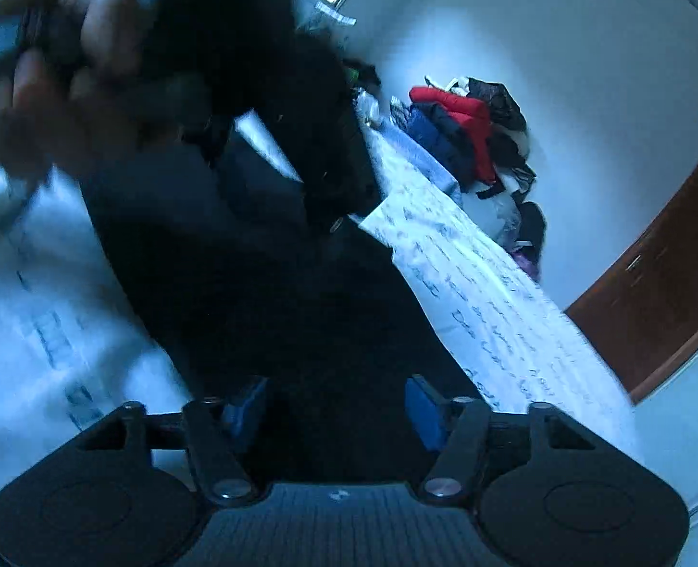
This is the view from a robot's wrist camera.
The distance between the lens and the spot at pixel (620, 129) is 175 cm.
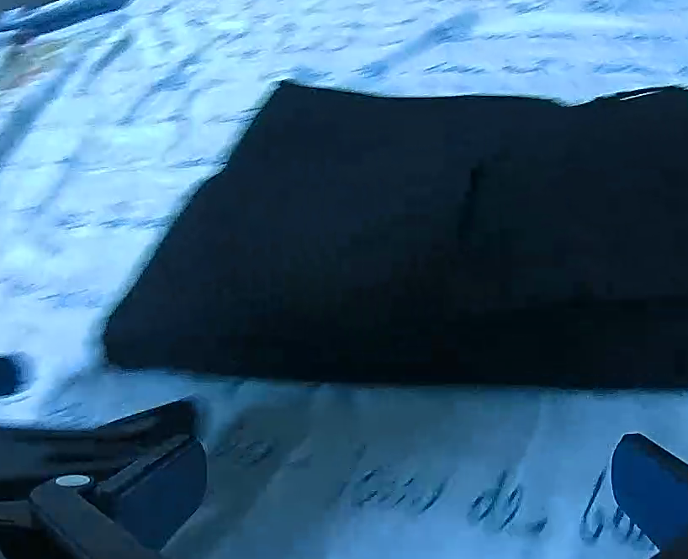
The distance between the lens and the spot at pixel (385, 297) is 24 cm.
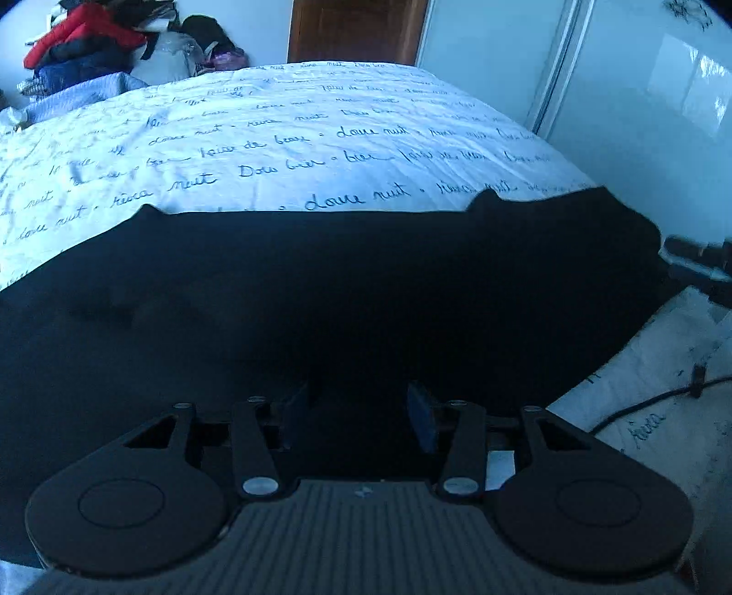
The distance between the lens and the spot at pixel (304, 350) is 17 cm.
